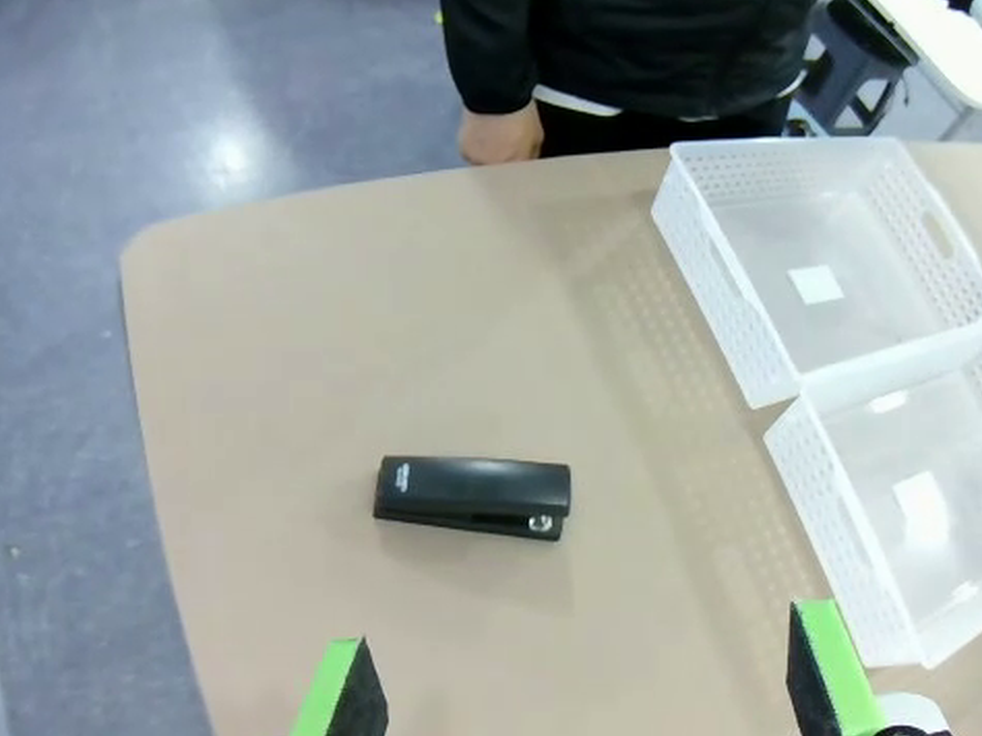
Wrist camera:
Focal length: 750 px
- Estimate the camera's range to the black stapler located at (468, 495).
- 42.7 cm
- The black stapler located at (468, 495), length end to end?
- 11.3 cm
